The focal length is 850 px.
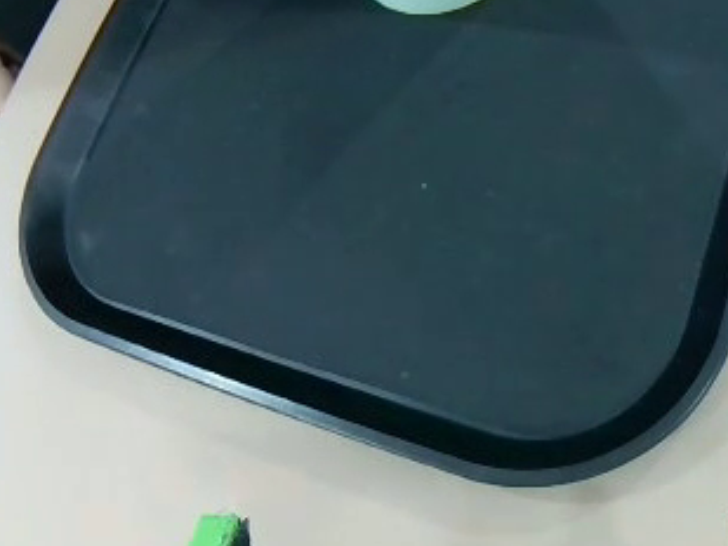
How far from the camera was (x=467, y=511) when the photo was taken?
0.237m

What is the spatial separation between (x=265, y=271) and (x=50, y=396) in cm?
10.1

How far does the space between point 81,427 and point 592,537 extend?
0.184 metres

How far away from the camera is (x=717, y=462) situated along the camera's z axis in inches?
8.43

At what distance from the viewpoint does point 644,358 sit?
0.229 metres

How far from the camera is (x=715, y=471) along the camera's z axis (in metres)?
0.213

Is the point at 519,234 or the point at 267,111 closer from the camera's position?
the point at 519,234

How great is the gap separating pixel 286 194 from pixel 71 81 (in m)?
0.119

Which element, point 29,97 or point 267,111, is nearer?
point 267,111

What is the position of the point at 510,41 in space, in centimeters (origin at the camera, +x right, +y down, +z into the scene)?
(4.8, -7.8, 27.7)

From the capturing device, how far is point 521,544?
0.228 meters

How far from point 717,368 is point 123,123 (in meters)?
0.241

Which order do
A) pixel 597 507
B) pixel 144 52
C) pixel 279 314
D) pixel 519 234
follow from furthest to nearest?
1. pixel 144 52
2. pixel 279 314
3. pixel 519 234
4. pixel 597 507

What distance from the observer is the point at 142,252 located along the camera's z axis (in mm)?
306

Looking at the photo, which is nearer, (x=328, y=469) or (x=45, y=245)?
(x=328, y=469)

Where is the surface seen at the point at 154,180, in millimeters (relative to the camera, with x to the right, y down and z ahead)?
(-80, -35, 315)

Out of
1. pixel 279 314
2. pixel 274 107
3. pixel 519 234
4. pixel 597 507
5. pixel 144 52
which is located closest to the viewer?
pixel 597 507

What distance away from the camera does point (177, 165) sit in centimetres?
31.3

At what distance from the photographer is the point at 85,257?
1.038ft

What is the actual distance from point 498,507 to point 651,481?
44 mm

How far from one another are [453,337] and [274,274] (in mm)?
66

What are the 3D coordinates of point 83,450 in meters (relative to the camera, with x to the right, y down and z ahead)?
(-0.103, 0.063, 0.294)

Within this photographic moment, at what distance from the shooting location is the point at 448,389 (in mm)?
247
